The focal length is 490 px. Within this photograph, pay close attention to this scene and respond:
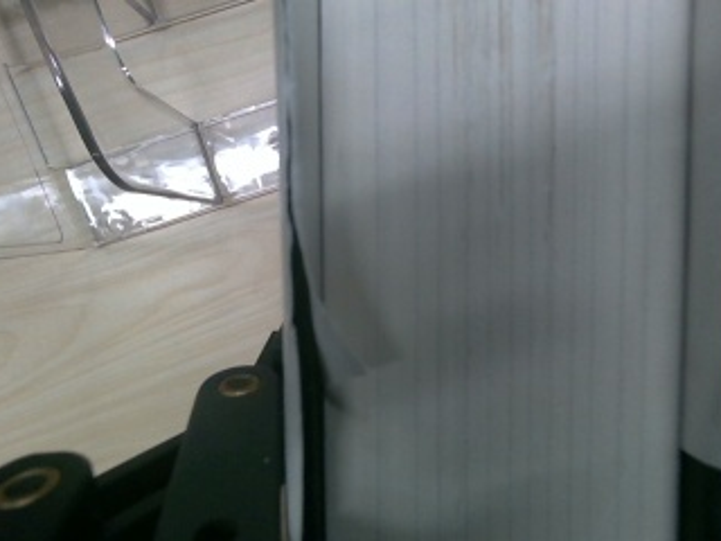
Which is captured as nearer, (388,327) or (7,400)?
(388,327)

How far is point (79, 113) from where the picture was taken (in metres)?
0.27

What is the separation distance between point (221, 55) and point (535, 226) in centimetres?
25.6

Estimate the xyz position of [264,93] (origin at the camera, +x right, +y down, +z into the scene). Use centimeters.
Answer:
(-5.2, -9.8, 27.4)

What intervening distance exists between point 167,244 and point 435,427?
0.821 ft

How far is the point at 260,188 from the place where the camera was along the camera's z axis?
0.28m

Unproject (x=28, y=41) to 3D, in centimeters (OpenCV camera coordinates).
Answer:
(-17.6, -12.2, 27.2)

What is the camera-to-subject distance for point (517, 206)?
2.48 inches

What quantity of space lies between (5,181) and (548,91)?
0.31 meters

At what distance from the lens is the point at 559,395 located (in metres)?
0.07

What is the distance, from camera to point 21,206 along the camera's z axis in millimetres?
281

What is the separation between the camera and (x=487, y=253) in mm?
64

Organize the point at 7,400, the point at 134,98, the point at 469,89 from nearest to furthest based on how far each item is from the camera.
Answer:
the point at 469,89 → the point at 134,98 → the point at 7,400

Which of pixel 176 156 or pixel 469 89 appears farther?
pixel 176 156

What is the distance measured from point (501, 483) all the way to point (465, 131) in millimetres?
48

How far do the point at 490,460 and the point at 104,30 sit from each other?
297mm

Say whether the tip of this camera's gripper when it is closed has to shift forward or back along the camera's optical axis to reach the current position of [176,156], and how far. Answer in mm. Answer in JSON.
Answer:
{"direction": "forward", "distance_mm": 166}

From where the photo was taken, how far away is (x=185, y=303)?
0.29m

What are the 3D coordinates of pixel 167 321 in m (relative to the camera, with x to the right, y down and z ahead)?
(-0.110, 0.029, 0.289)

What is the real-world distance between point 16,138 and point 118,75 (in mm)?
65

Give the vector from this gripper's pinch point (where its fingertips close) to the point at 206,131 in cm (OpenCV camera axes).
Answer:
(-10.2, -8.4, 16.4)

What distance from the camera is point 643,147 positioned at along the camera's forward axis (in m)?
0.06

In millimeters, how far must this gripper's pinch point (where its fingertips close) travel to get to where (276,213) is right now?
186

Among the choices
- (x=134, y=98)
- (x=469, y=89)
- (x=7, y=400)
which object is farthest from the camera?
(x=7, y=400)

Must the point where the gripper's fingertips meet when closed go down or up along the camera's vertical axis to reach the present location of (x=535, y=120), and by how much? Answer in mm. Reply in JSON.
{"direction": "up", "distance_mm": 27}

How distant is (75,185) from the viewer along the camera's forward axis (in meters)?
0.28

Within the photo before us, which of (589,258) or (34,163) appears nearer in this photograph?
(589,258)
